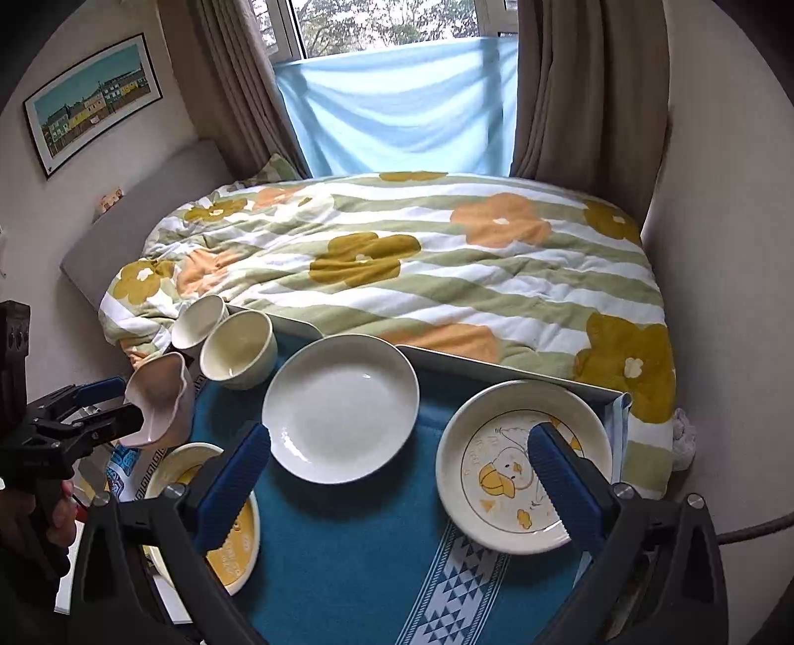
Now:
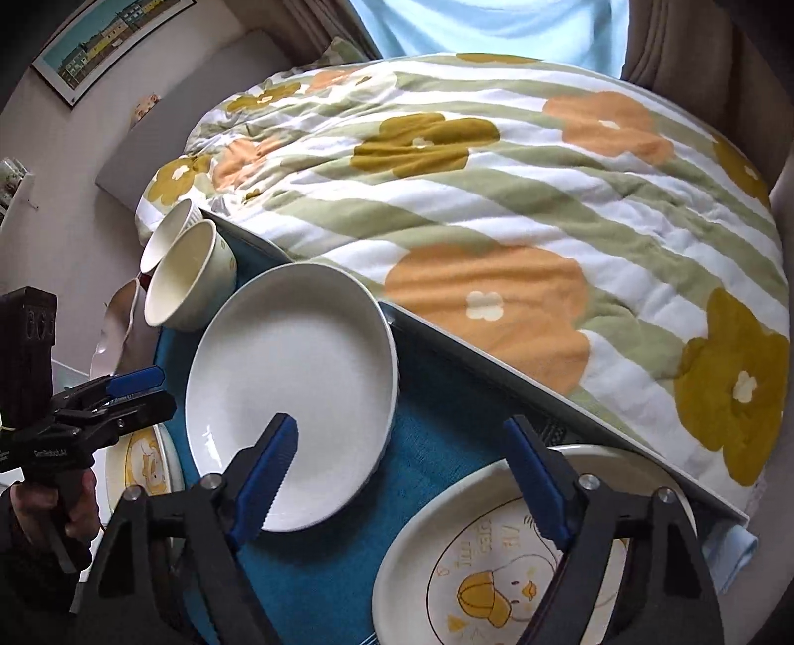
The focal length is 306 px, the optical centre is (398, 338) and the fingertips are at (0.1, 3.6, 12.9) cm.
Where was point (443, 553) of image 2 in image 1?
[462, 461]
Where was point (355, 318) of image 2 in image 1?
[379, 361]
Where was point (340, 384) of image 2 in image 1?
[377, 398]
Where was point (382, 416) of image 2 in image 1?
[410, 406]
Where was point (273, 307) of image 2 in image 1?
[319, 365]
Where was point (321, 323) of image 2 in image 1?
[356, 369]
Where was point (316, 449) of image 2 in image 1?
[369, 434]
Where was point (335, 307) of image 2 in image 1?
[365, 358]
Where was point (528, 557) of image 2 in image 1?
[506, 449]
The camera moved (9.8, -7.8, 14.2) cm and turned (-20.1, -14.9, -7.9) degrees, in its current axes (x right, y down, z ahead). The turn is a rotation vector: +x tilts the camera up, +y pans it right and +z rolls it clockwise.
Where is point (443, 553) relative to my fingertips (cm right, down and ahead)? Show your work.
Match in image 1: (462, 461)
Lens distortion: too large to triangulate
Depth ≈ 12.8 cm
Right of the camera ≈ 2.3 cm
Down from the camera ≈ 11.1 cm
Offset = (right, down, depth) − fingertips = (2.3, 11.1, 12.8) − (0.1, 3.6, 12.9) = (2.2, 7.5, -0.1) cm
Would the fingertips close on that exact spot? no
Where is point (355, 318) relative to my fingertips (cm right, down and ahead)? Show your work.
Match in image 1: (379, 361)
Lens distortion: small
Corrected for the turn = (379, 361) rotated by (20.1, 14.9, 7.9) degrees = (465, 253)
Shift in x = 465 − 355 = 110 px
Pixels from centre = 465 − 398 = 67 px
Depth = (focal length × move right − pixels from centre × move ahead) ÷ shift = (306 × 9.8 − 67 × 14.2) ÷ 110 = (2998.8 − 951.4) ÷ 110 = 2047.4 ÷ 110 = 18.6 cm
Right of the camera = (x − centre x) × depth ÷ focal length = (355 − 398) × 18.6 ÷ 306 = -2.6 cm
Down from the camera = (y − centre y) × depth ÷ focal length = (318 − 338) × 18.6 ÷ 306 = -1.2 cm
Offset = (right, down, depth) − fingertips = (-2.6, -1.2, 18.6) − (0.1, 3.6, 12.9) = (-2.7, -4.8, 5.7) cm
Would the fingertips close on that exact spot? no
